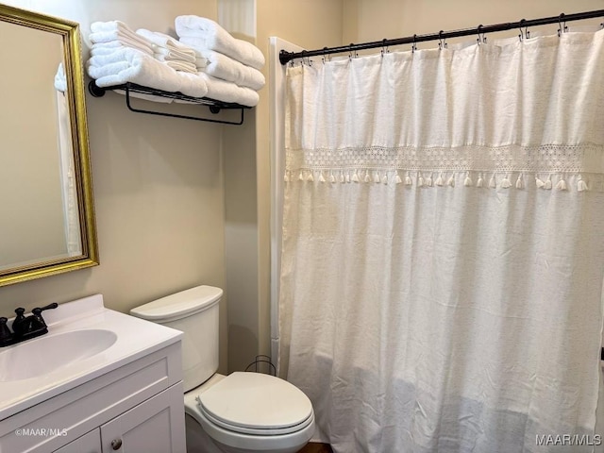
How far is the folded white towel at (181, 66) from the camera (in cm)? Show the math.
Endpoints: (159, 61), (196, 67)
Real size ~ 13.8 cm
Apparent size = sqrt((196 - 159)**2 + (67 - 61)**2) = 37 px
Focal length ~ 400 px
Depth = focal length * real size / apparent size = 400 * 13.8 / 37 = 149.2 cm
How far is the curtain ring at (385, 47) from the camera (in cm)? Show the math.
Endpoints: (383, 38), (384, 53)
Real size ~ 6.7 cm
Apparent size = sqrt((384 - 383)**2 + (53 - 38)**2) = 15 px
Depth = focal length * real size / apparent size = 400 * 6.7 / 15 = 178.7 cm
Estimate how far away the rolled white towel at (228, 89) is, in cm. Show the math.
Endpoints: (198, 75), (259, 95)
Real size ~ 26.1 cm
Apparent size = sqrt((259 - 198)**2 + (95 - 75)**2) = 64 px
Depth = focal length * real size / apparent size = 400 * 26.1 / 64 = 163.1 cm
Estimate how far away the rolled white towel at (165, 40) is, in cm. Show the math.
Endpoints: (135, 32), (195, 51)
Real size ~ 23.4 cm
Apparent size = sqrt((195 - 135)**2 + (51 - 32)**2) = 63 px
Depth = focal length * real size / apparent size = 400 * 23.4 / 63 = 148.6 cm
